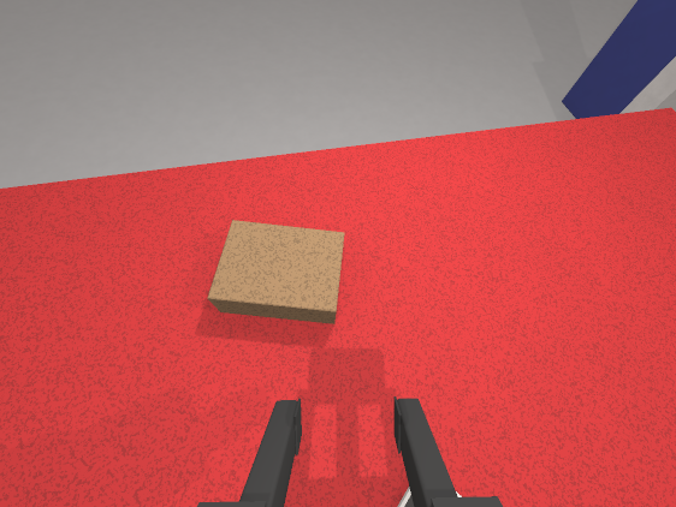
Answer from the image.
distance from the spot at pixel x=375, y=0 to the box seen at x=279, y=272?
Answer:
2.636 m
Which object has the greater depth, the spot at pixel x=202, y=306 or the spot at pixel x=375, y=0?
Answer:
the spot at pixel x=375, y=0
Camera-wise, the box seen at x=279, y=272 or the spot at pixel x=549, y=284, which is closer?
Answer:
the box seen at x=279, y=272
